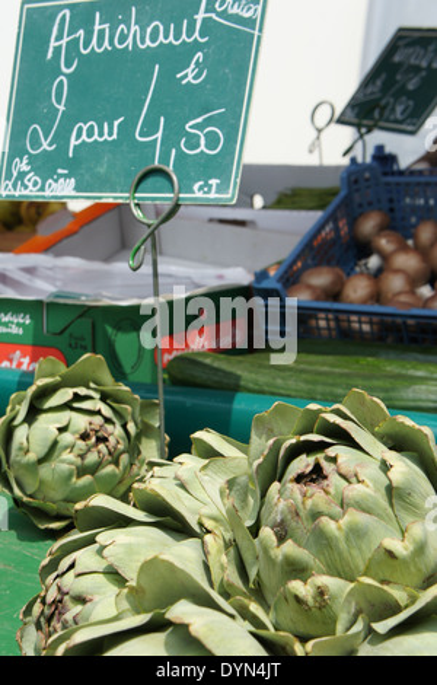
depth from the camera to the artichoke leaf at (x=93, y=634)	0.446 metres.
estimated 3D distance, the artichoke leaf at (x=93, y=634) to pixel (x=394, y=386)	0.246 metres.
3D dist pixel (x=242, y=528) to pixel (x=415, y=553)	0.071 metres.
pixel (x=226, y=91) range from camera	0.583 metres.
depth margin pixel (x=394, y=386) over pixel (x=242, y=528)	0.156 metres.
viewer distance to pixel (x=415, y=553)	0.446 metres.
